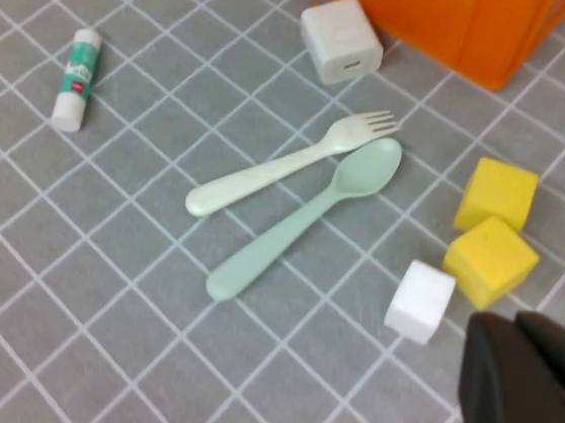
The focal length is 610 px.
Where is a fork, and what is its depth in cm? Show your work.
Pixel: (288, 166)
Edge pixels: (185, 206), (391, 114)
Size in pixels = sqrt((391 - 185)^2 + (206 - 114)^2) = 226 px
Actual size: about 16.2 cm
Distance = focal length * actual size / size in pixels = 610 * 16.2 / 226 = 43.7 cm
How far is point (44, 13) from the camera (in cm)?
50.4
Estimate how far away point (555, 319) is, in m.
0.372
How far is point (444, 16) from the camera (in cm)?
42.9
